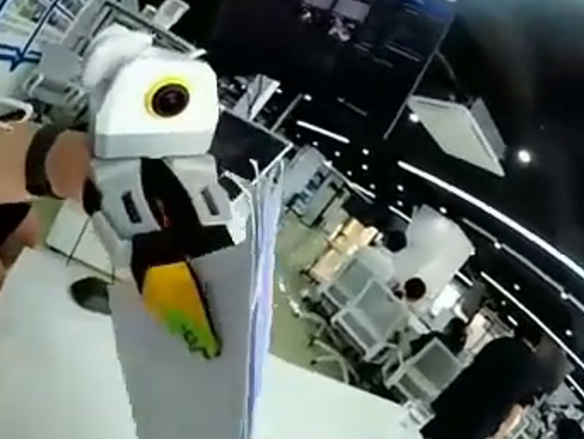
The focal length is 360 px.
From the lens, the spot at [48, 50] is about 9.4 feet away.
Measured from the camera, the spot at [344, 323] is 10.1 feet away.
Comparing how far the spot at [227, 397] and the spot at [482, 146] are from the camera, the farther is the spot at [482, 146].
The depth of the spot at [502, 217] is 13.9 feet.
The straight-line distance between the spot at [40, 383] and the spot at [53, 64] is 12.8 feet.
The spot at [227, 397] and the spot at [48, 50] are 13.5 feet apart.
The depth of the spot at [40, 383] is 1.0 feet.
